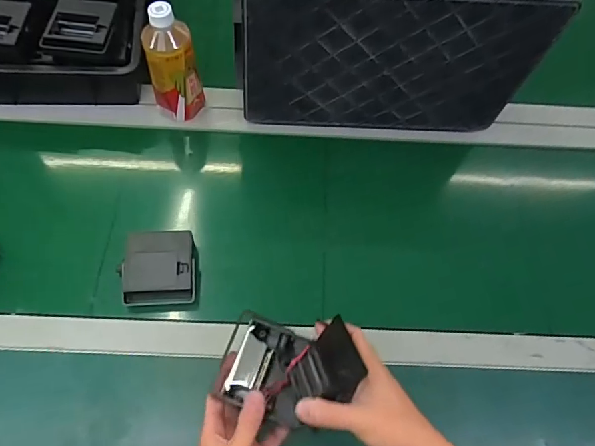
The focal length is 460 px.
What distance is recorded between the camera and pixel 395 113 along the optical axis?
700mm

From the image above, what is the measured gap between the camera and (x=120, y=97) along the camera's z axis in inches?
27.75

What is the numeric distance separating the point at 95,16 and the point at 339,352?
562mm

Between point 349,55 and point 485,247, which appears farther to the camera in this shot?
point 485,247

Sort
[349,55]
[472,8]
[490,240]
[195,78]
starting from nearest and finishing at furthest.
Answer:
[472,8] < [349,55] < [195,78] < [490,240]

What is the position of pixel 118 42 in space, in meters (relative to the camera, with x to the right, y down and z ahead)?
(-0.264, -0.267, 0.664)

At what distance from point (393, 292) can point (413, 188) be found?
248mm

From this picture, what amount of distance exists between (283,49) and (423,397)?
0.48m

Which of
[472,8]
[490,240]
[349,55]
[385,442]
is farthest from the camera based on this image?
[490,240]

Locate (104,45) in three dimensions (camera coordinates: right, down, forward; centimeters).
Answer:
(-26.7, -24.5, 62.0)

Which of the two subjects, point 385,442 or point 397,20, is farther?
point 397,20

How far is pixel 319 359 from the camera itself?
441 millimetres

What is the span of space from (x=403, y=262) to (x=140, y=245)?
0.66m

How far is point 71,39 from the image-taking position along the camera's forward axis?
61.7cm

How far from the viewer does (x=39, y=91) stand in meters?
0.68

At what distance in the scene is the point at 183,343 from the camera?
2.124ft

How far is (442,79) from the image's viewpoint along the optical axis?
0.64 meters

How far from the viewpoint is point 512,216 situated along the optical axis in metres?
0.85

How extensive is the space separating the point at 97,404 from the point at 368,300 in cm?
71.1

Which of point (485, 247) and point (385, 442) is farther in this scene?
point (485, 247)

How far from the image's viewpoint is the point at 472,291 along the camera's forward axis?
948 mm

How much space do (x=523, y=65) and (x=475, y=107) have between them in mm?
88

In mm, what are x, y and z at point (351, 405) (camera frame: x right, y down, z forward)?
(46, 157, 407)
